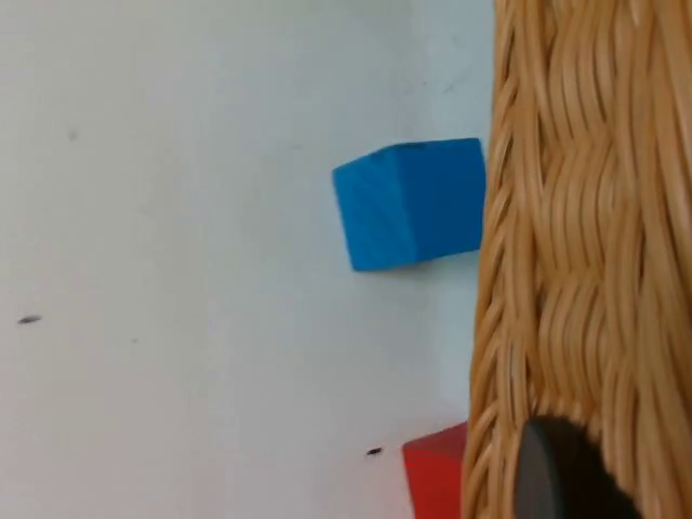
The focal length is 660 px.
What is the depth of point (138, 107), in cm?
27.4
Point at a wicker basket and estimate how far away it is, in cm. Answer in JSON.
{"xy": [585, 316], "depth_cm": 10.4}
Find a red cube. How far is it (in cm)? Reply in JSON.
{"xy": [434, 458], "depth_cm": 30.1}
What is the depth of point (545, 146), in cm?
11.2
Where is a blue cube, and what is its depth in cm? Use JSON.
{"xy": [412, 199], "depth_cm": 28.0}
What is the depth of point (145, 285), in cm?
26.9
